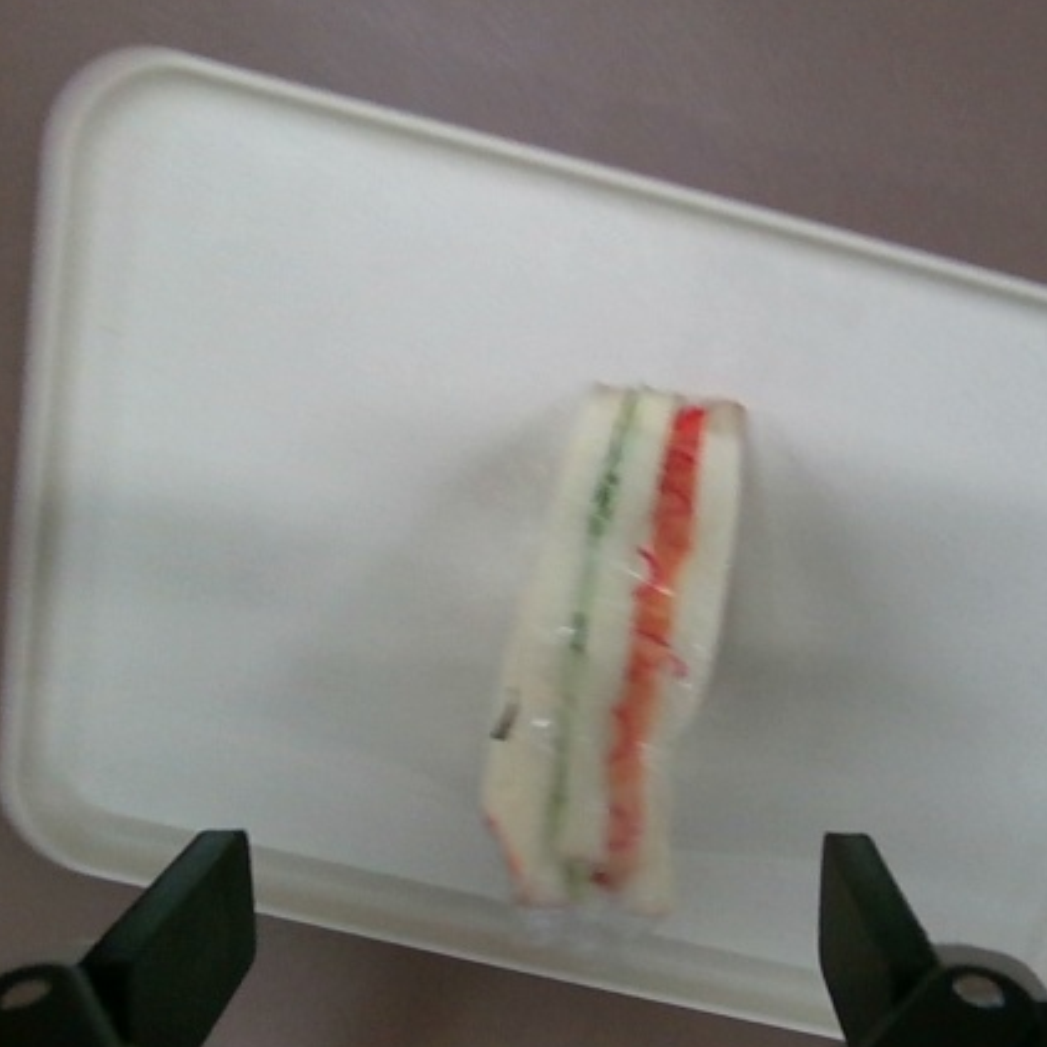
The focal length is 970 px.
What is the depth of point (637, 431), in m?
0.288
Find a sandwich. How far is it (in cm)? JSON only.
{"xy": [622, 650], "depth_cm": 25.8}
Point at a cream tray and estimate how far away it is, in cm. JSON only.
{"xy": [264, 376], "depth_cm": 29.6}
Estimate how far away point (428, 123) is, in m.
0.273
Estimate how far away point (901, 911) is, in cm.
12.2
